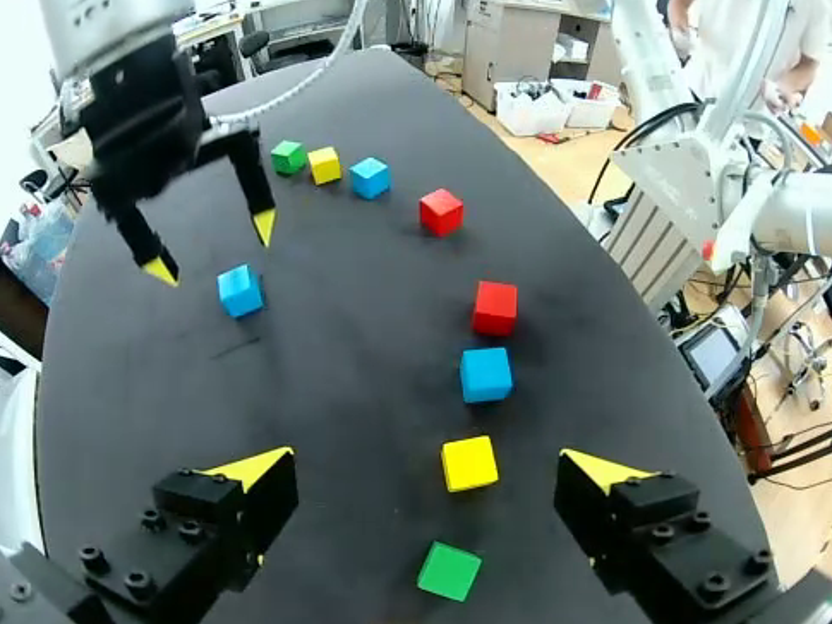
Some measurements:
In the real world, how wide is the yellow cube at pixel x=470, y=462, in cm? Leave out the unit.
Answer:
3.4
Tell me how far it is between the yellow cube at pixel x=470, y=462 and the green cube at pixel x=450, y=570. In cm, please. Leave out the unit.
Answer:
7.1
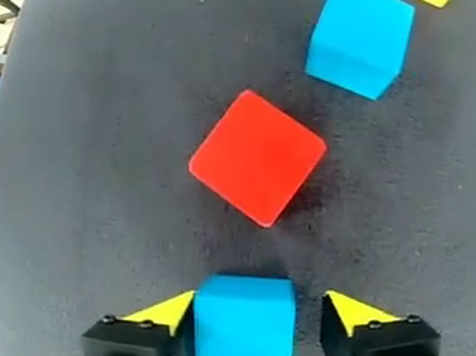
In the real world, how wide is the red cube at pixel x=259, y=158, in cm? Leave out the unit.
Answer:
3.0
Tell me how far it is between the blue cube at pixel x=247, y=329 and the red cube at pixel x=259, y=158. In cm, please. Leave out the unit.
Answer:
4.9
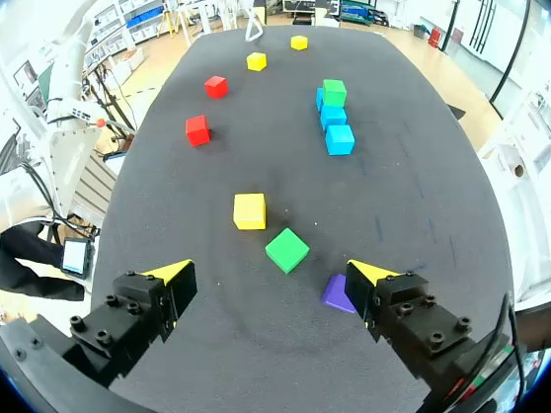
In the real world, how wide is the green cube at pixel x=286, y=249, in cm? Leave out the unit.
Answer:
3.2
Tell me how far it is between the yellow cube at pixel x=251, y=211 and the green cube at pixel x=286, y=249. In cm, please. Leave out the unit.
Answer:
5.2
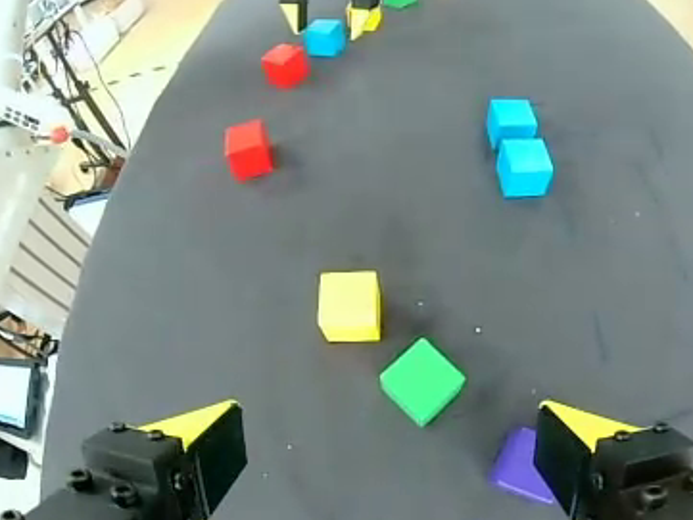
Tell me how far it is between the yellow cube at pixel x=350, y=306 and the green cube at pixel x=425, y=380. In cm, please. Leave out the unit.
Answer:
5.4
